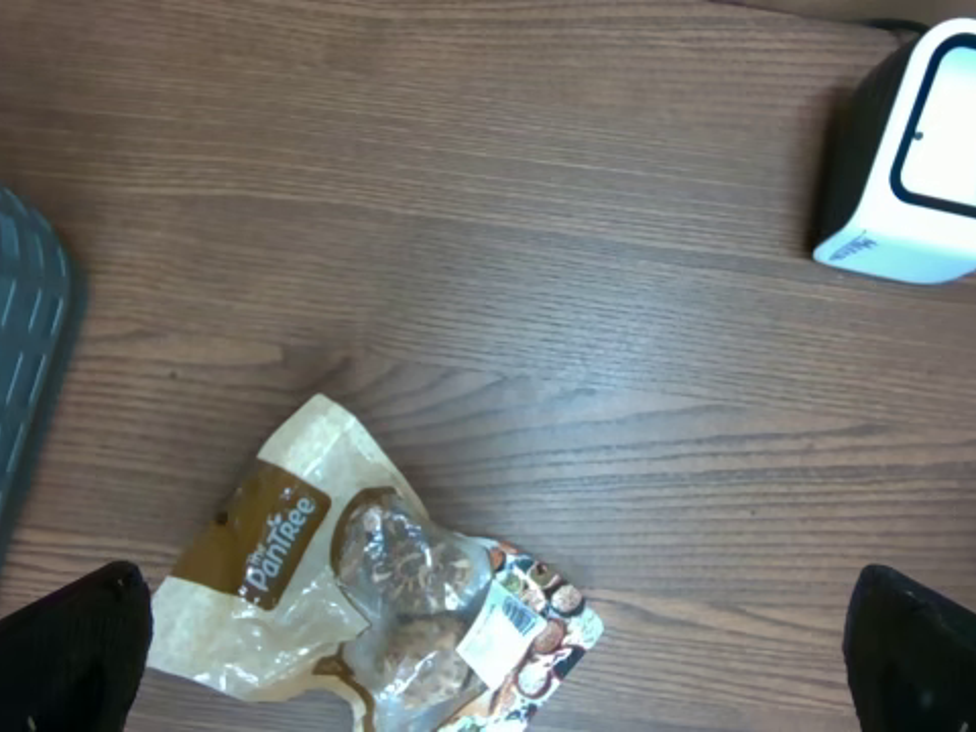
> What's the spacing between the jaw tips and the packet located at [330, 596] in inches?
11.3 in
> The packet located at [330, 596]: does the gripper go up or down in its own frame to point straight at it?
down
